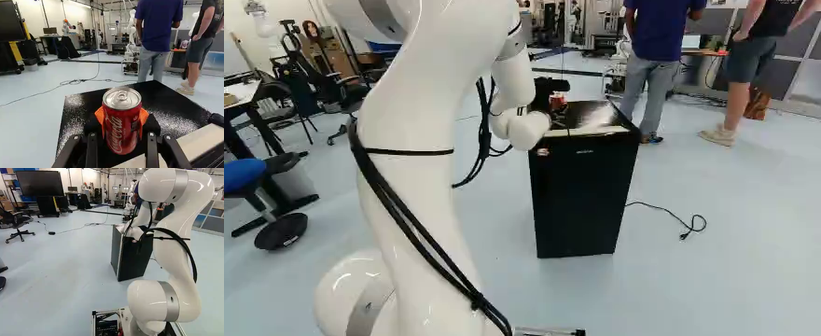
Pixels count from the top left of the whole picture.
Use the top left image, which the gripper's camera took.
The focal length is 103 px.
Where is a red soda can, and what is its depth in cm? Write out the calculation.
Position in the image: (123, 132)
Edge pixels: (104, 121), (138, 121)
Size in pixels = 138 − 104 = 34 px
Real size ≈ 4.9 cm
Depth = focal length × real size ÷ size in pixels = 103 × 4.9 ÷ 34 = 14.8 cm
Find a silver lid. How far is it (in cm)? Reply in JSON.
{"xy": [122, 98], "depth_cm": 14.4}
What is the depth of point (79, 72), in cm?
321.6
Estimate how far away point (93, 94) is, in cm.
46.0
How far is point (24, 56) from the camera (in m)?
3.351
